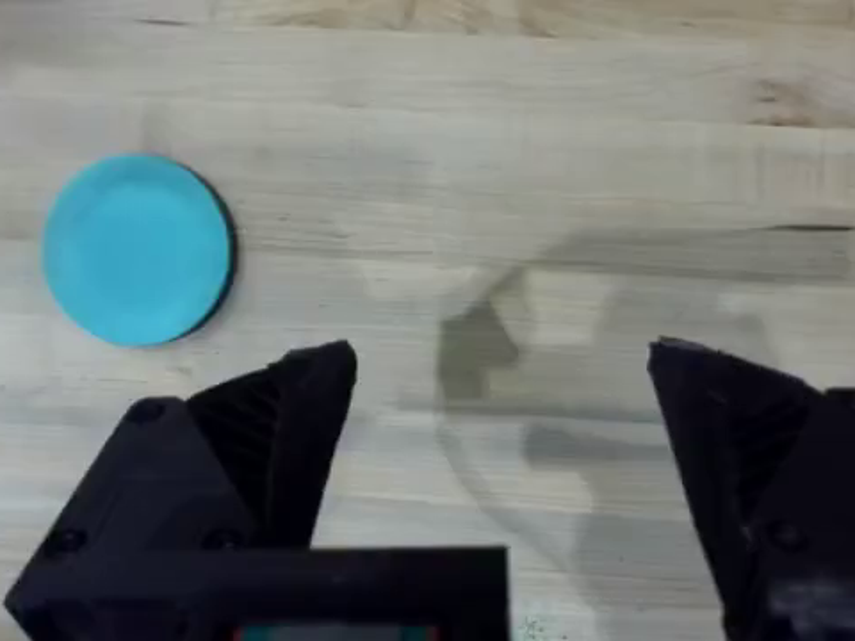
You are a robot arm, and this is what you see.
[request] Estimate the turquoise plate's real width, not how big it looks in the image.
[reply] Roughly 12.0 centimeters.
